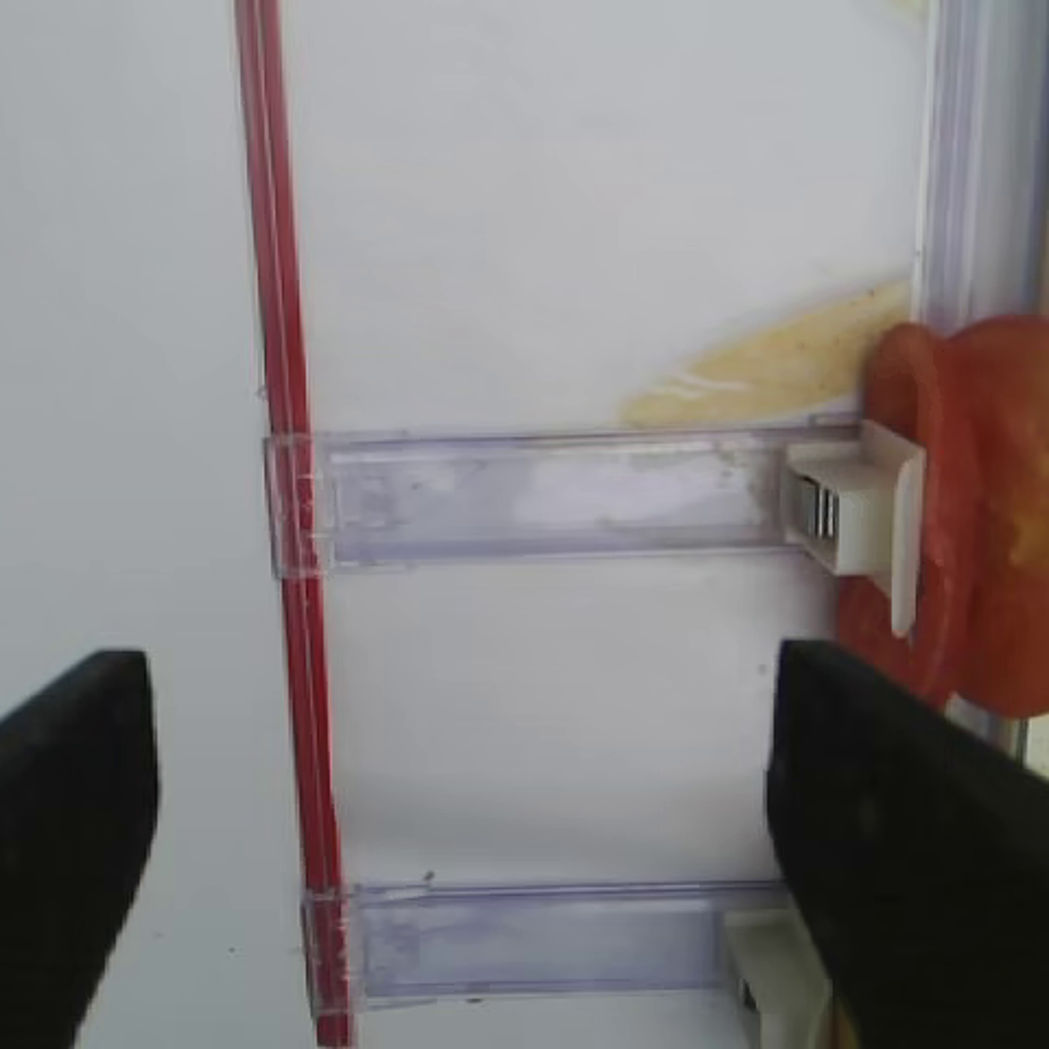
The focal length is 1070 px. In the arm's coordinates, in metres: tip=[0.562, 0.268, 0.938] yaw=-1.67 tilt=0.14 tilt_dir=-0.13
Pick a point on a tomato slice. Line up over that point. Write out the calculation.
Tomato slice: pixel (908, 383)
Where the gripper would land: (452, 435)
Offset right in the picture ≈ 0.104 m
Offset up in the picture ≈ 0.018 m
Picture right, in the arm's axes = (cos(yaw), sin(yaw)) = (cos(-1.67), sin(-1.67)) = (-0.099, -0.995)
Picture up, in the arm's axes = (-sin(yaw), cos(yaw)) = (0.995, -0.099)
Move = offset right · picture right + offset up · picture up = 0.104 · (-0.099, -0.995) + 0.018 · (0.995, -0.099) = (0.008, -0.105) m
New position = tip + move = (0.562, 0.268) + (0.008, -0.105) = (0.570, 0.163) m
Length of the move = √(0.008² + (-0.105)²) = 0.105 m
Lined up already (within 0.02 m)? 0.105 ≥ 0.02, so no
